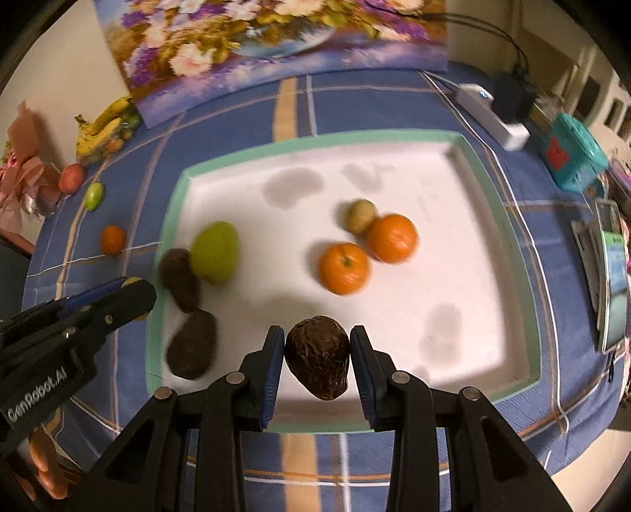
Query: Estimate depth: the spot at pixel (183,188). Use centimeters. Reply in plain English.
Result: Maybe 21.0 cm.
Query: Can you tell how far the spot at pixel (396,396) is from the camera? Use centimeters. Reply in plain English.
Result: Its depth is about 7.1 cm.
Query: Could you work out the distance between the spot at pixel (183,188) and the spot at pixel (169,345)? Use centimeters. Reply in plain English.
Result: Around 15.5 cm, point to point.
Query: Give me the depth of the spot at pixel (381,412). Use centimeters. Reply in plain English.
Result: 6.5 cm.
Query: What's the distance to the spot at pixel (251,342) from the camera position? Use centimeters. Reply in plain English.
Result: Maybe 16.7 cm.
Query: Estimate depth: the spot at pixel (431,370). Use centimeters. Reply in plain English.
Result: Around 14.2 cm.
